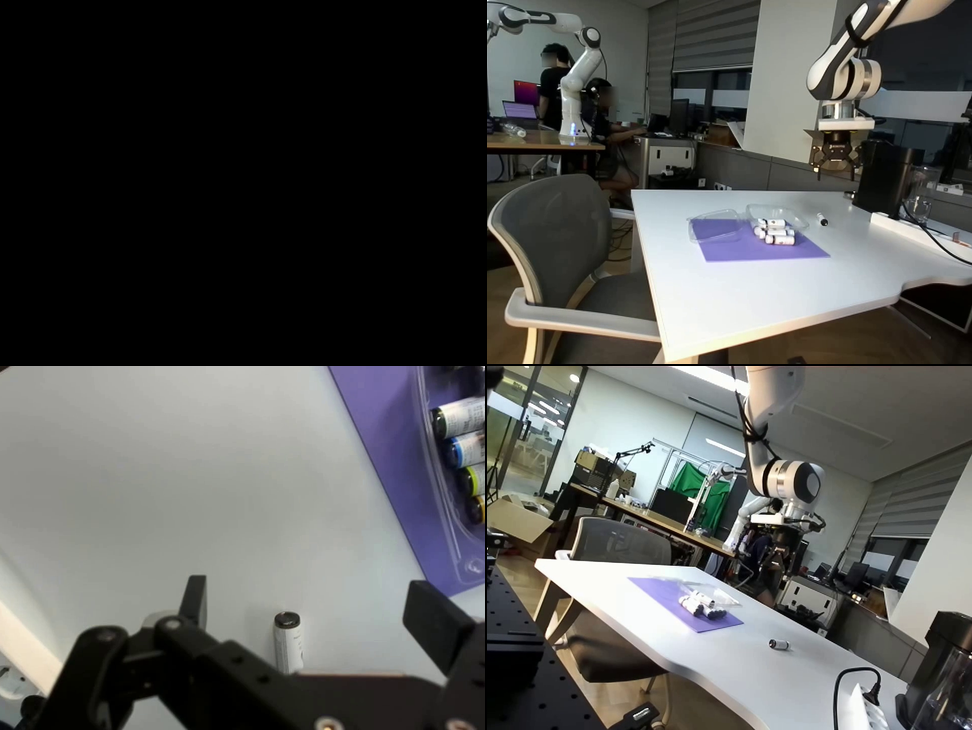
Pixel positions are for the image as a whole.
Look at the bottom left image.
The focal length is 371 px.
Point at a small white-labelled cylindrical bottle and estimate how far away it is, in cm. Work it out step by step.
Position in the image: (289, 646)
Opposite edges: (274, 643), (302, 641)
Size in the image = sqrt((302 - 274)**2 + (643 - 641)**2) = 28 px
Real size ~ 2.7 cm
Depth = focal length * real size / size in the image = 371 * 2.7 / 28 = 35.8 cm
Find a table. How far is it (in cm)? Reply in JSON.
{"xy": [196, 492], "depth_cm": 32.8}
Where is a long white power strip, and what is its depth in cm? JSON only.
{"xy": [9, 634], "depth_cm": 37.7}
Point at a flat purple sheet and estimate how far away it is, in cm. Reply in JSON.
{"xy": [411, 482], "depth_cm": 30.2}
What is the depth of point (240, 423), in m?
0.306
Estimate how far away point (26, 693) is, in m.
0.373
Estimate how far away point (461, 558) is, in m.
0.315
